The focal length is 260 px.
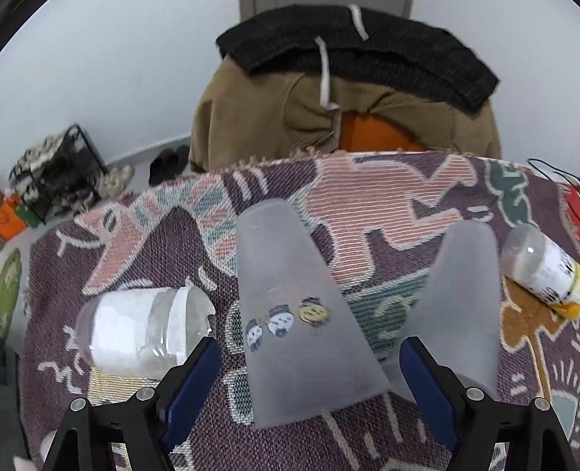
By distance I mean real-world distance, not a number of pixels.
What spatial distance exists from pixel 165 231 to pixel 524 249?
1.143 ft

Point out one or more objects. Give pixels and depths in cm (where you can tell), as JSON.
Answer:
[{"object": "shoe rack", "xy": [57, 172]}, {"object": "brown jacket", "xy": [249, 113], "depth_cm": 38.7}]

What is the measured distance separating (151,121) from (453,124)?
1515mm

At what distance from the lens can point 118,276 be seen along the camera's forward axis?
223 mm

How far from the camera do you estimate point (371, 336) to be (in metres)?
0.188

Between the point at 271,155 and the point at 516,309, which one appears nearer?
the point at 516,309

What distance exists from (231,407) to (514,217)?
1.283ft

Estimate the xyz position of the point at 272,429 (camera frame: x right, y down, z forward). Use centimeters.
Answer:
(-1.5, 13.8, 15.2)

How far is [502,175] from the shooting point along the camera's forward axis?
0.858ft

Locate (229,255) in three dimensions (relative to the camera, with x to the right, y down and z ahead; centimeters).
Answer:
(-5.4, 1.7, 23.3)

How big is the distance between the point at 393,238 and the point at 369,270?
4.6 centimetres

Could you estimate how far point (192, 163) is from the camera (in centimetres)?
50.1

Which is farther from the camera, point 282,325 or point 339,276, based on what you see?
point 339,276

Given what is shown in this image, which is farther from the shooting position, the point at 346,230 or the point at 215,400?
the point at 346,230

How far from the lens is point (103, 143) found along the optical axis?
1.267 meters

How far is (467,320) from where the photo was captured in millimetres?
122

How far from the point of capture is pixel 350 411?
0.514 feet

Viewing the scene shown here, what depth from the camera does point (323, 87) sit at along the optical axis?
0.368 m
